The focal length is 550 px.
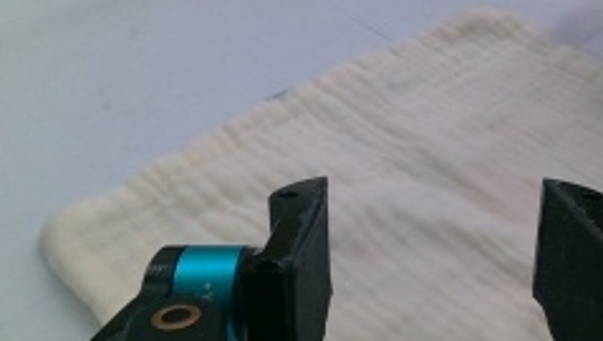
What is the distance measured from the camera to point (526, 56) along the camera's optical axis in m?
0.317

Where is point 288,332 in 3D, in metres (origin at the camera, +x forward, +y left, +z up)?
(0.075, 0.002, -0.022)

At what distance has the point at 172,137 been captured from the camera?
25.1cm

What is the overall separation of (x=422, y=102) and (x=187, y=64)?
0.120 m

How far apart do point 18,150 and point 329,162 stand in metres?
0.126

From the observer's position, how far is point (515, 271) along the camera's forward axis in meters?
0.206

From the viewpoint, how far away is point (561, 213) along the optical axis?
0.303ft

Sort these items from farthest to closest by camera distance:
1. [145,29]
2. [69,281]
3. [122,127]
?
[145,29] > [122,127] > [69,281]

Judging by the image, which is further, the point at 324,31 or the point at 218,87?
the point at 324,31

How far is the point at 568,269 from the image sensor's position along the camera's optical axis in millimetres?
87

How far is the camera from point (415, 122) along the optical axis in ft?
0.874

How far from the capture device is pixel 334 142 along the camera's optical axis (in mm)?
254

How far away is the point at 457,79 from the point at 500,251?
118 mm

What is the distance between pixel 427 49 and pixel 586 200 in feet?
0.775

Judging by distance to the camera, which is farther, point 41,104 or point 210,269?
point 41,104

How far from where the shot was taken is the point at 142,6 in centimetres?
32.4

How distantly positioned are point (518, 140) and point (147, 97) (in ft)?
0.588

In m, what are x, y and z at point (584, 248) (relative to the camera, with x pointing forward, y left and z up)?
(0.082, -0.045, -0.013)

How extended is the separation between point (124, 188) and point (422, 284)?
122 mm

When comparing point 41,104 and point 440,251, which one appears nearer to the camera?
point 440,251

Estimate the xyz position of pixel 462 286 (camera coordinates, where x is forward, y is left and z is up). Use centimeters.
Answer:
(20.0, -6.1, -4.4)

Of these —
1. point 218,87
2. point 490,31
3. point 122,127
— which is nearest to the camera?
point 122,127

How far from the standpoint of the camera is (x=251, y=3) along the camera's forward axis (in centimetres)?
33.4
